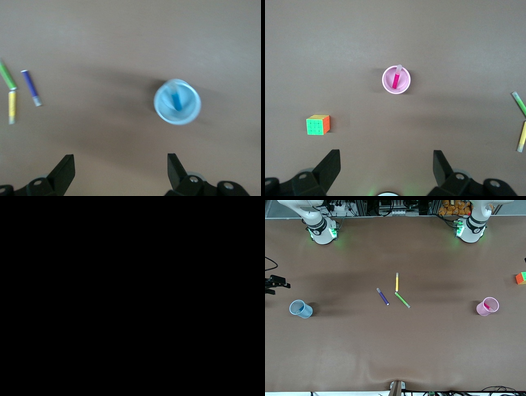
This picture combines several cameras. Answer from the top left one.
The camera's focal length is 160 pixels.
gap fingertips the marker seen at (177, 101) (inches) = 9.7
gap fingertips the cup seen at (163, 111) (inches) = 9.1
